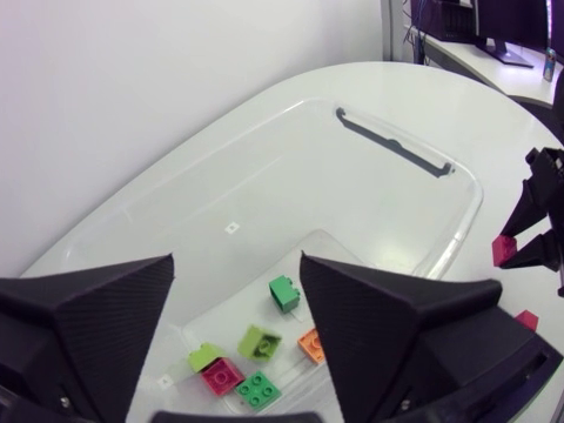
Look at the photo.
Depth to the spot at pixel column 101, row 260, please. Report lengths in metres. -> 0.180m
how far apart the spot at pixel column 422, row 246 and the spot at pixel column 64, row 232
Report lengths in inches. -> 25.0in
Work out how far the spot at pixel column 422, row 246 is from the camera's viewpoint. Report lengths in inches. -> 12.7in
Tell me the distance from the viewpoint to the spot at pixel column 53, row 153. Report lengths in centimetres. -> 33.3cm
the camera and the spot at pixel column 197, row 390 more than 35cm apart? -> no
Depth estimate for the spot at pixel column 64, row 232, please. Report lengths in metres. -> 0.409m
